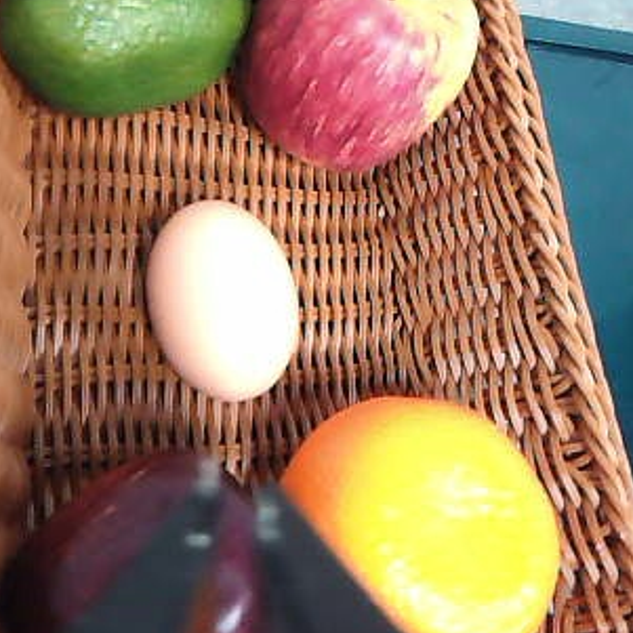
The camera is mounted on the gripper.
If the green avocado-like fruit at (123, 17) is nudged a bit to the left in the camera view, does the horizontal gap between it and the egg at (221, 291) shrink?
no
In standard image coordinates, where y grows downward, which of the orange at (436, 476) or the egg at (221, 291) has the larger y value?
the orange
Suppose a fan blew on the egg at (221, 291) from the side that faces away from the centre of the picture. Which way would it get pushed, right or left?
right
Which of the green avocado-like fruit at (123, 17) or the orange at (436, 476) could be slid right, as the camera sees it, without getting any closer to the other?
the orange
